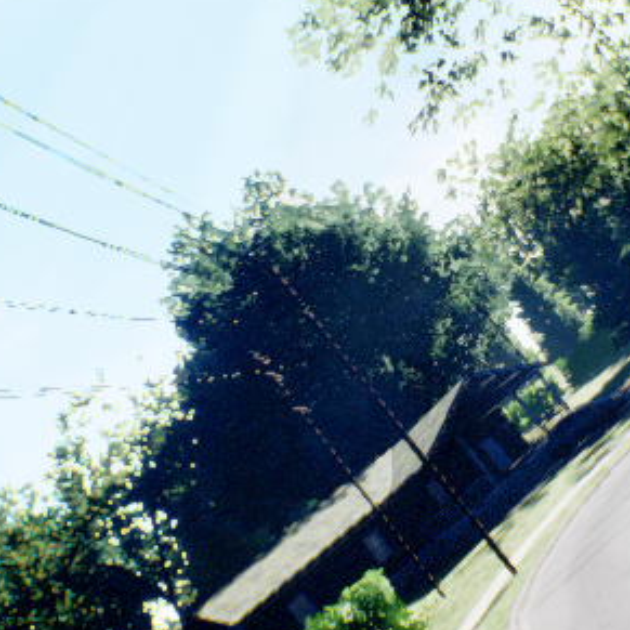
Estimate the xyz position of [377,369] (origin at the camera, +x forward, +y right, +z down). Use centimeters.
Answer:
(5198, 505, 404)

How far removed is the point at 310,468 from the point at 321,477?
1.19m

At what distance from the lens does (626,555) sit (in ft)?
44.1

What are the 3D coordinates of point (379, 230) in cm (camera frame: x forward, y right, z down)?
(6405, 642, -783)

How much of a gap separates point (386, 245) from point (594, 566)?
49.0 meters

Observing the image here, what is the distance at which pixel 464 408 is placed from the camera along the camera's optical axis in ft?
122

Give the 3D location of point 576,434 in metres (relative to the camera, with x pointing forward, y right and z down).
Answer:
(32.56, 13.03, 5.93)

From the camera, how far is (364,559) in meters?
36.6

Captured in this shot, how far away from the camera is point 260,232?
59.7 meters

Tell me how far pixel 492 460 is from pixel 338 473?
1252 centimetres

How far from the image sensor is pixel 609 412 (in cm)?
3173

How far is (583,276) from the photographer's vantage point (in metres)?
58.6

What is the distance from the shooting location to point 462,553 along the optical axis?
32962 mm

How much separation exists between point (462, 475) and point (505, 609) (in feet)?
79.4

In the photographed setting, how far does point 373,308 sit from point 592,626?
50013 mm

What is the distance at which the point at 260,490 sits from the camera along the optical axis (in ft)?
175

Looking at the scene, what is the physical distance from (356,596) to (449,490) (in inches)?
171

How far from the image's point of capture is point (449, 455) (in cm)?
4119
